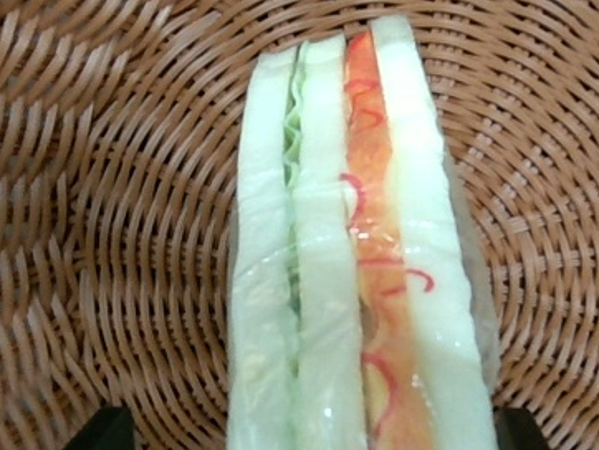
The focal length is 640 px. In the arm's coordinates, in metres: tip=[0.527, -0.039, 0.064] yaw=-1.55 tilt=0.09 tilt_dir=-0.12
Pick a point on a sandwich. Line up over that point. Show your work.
Sandwich: at (364, 356)
Where the gripper would land: (320, 420)
Error right in the picture ~ 0.012 m
Error up in the picture ~ 0.029 m
Picture right, in the arm's axes = (cos(yaw), sin(yaw)) = (cos(-1.55), sin(-1.55)) = (0.021, -1.000)
Picture up, in the arm's axes = (-sin(yaw), cos(yaw)) = (1.000, 0.021)
Move = error right * picture right + error up * picture up = 0.012 * (0.021, -1.000) + 0.029 * (1.000, 0.021) = (0.029, -0.011) m
New position = tip + move = (0.527, -0.039) + (0.029, -0.011) = (0.556, -0.050) m
Distance to move = sqrt(0.029**2 + (-0.011)**2) = 0.031 m
Lined up before the move (within 0.02 m)? 0.031 >= 0.02, so no
